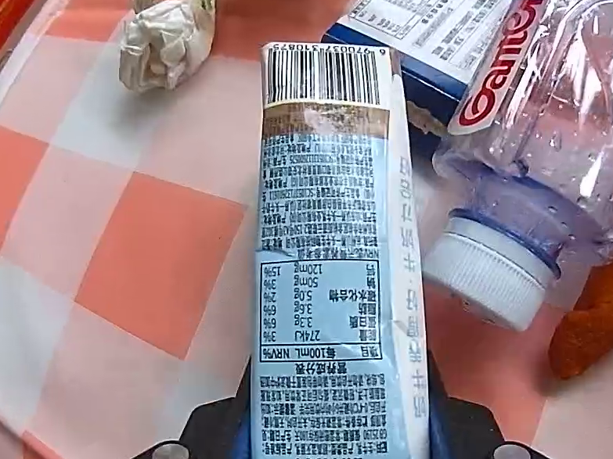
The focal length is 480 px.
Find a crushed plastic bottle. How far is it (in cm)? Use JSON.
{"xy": [572, 80], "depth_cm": 10.5}
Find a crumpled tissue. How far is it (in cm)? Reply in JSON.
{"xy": [169, 17], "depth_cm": 16.1}
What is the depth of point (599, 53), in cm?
10.6
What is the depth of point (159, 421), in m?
0.15
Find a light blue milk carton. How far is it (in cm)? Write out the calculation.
Position in the image: (333, 283)
Edges: (252, 308), (421, 304)
Size in pixels = sqrt((421 - 252)**2 + (308 - 304)**2) = 169 px
Actual size ~ 3.4 cm
Depth = focal length * actual size / size in pixels = 480 * 3.4 / 169 = 9.7 cm
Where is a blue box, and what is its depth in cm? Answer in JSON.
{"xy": [439, 1], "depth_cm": 15.0}
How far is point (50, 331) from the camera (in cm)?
16.3
